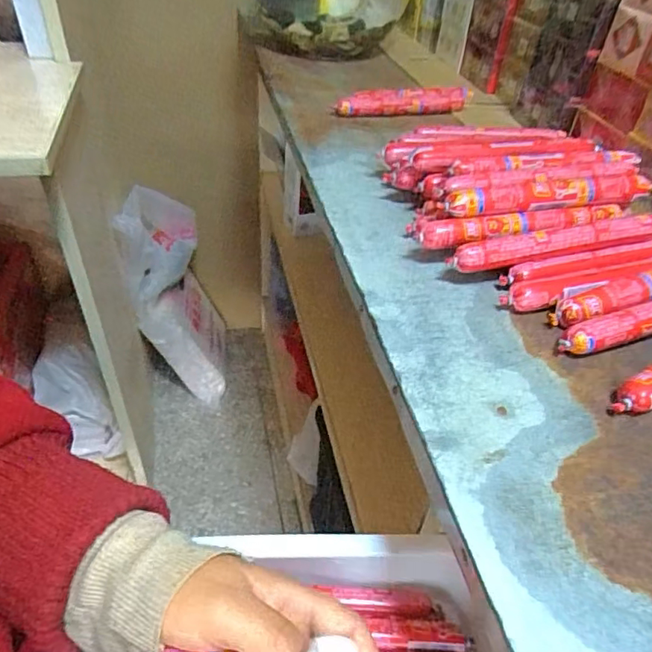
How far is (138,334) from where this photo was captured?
1.127m

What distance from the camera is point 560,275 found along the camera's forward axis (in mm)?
351

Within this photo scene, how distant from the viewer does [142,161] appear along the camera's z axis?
4.091 ft

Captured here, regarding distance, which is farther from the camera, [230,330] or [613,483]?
[230,330]

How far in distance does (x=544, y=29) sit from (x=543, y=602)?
2.077 feet

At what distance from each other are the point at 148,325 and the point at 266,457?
0.396 meters

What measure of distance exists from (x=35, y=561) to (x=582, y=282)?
357 mm

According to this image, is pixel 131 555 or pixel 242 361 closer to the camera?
pixel 131 555

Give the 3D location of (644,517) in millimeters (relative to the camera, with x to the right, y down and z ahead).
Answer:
(145, 87, 238)

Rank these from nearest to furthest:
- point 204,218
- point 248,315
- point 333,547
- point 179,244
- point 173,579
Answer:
point 173,579, point 333,547, point 179,244, point 204,218, point 248,315

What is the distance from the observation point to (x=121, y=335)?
1126 mm

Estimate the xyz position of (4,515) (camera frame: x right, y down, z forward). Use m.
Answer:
(-0.168, 0.099, 0.274)

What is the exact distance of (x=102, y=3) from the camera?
932mm

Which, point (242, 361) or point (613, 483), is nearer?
point (613, 483)

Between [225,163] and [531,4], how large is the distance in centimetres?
73.5

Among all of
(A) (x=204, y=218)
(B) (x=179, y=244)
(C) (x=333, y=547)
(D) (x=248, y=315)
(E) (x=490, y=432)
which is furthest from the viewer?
(D) (x=248, y=315)

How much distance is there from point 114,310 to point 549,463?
3.261ft

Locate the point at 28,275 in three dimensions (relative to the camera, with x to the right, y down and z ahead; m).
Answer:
(-0.670, -0.114, 1.182)

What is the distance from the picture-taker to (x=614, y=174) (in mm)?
395

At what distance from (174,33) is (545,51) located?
69.0cm

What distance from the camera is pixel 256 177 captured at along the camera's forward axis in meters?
1.198

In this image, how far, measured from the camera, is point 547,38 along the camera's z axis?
1.993 feet

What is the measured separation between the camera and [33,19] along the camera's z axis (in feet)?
2.194
